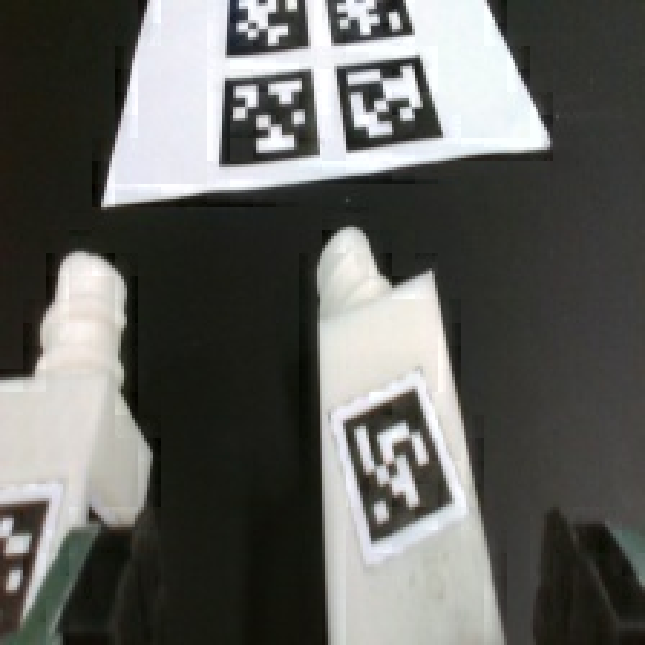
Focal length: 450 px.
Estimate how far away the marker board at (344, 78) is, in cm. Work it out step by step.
Physical size ≈ 21.0 cm
Edges: (125, 104), (511, 60)
Apparent size = √((511 - 125)² + (104 - 60)²) = 388 px
Distance from the camera = focal length × physical size / apparent size = 450 × 21.0 / 388 = 24.4 cm
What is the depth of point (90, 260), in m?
0.140
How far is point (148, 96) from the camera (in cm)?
24.5
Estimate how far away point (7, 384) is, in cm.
11.9
